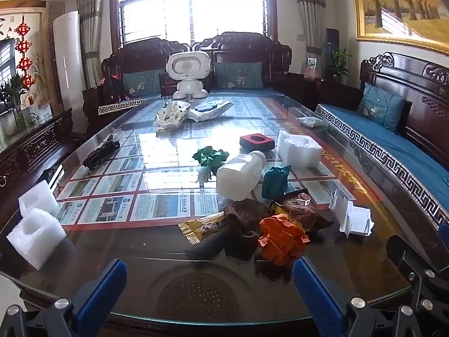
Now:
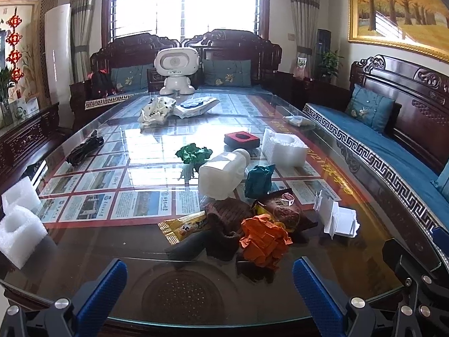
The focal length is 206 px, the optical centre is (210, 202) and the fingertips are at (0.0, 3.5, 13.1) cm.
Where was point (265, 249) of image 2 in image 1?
[284, 248]
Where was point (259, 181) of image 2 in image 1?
[275, 181]
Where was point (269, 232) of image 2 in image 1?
[287, 231]
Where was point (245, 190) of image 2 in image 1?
[262, 191]
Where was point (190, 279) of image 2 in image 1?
[206, 280]
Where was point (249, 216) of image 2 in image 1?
[267, 215]
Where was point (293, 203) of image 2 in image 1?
[309, 203]
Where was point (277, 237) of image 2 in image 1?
[294, 236]
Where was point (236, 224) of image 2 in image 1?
[254, 224]
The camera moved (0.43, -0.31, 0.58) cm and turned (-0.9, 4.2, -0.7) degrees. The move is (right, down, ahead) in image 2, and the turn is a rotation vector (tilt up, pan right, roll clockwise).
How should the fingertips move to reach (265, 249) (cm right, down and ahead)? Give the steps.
In image 1: (284, 248)
Lens distortion: small
With the camera's turn undone = (284, 248) rotated by (0.9, -4.2, 0.7) degrees = (267, 244)
Disparity in y = 244 - 249 = -5 px, too small to triangulate
Depth by eye ≈ 21.5 cm
Right of the camera ≈ 6.1 cm
Down from the camera ≈ 5.1 cm
Offset = (right, down, depth) - fingertips = (6.1, 5.1, 21.5) - (0.0, 3.5, 13.1) = (6.1, 1.6, 8.4) cm
Would the fingertips close on that exact spot? no
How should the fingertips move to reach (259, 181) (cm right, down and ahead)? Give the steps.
In image 1: (275, 181)
Lens distortion: small
With the camera's turn undone = (275, 181) rotated by (0.9, -4.2, 0.7) degrees = (259, 179)
Disparity in y = 179 - 181 = -2 px, too small to triangulate
Depth by eye ≈ 31.3 cm
Right of the camera ≈ 7.6 cm
Down from the camera ≈ -3.4 cm
Offset = (right, down, depth) - fingertips = (7.6, -3.4, 31.3) - (0.0, 3.5, 13.1) = (7.6, -6.9, 18.2) cm
Would the fingertips close on that exact spot? no
